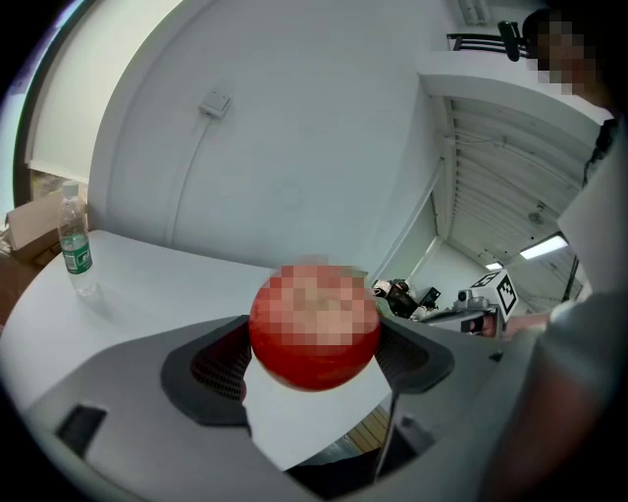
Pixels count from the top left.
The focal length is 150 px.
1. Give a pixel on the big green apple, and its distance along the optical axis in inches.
Big green apple not found.
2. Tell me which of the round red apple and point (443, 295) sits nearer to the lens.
round red apple
